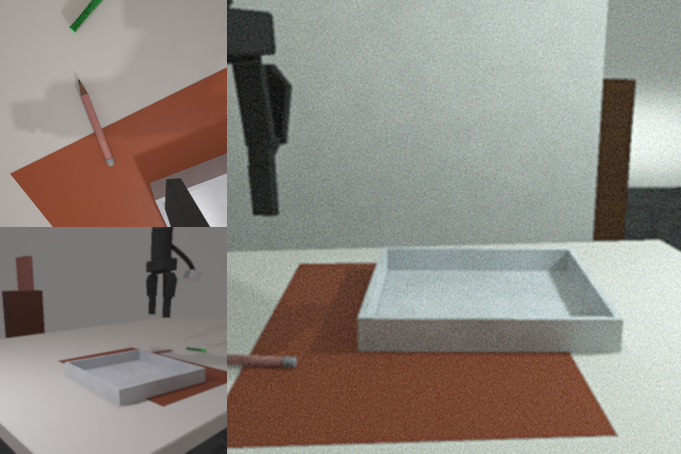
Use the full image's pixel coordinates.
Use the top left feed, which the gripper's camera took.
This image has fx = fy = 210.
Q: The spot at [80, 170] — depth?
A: 23.9 centimetres
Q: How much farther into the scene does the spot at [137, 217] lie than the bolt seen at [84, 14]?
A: 8.3 centimetres
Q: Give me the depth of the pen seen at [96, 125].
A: 21.3 centimetres
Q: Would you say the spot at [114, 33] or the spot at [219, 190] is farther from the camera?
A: the spot at [219, 190]
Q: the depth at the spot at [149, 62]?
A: 20.3 centimetres
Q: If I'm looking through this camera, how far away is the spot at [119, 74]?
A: 20.6 centimetres
